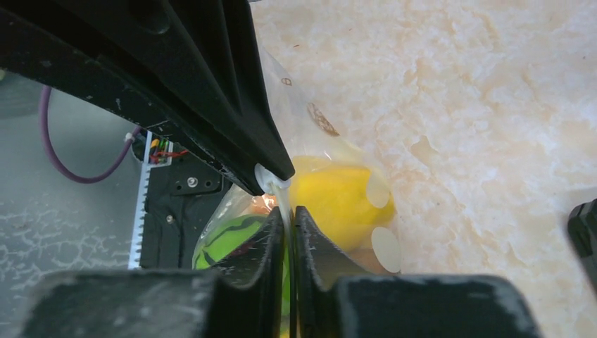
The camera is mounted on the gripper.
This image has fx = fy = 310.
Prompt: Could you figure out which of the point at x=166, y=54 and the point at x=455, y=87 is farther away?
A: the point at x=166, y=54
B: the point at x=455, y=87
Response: B

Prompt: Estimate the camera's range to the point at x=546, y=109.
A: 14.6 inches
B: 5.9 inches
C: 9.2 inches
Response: A

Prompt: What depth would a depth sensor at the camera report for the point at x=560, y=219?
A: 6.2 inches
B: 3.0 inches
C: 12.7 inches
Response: C

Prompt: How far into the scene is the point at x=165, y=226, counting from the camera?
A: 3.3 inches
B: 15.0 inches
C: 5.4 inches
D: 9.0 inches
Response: B

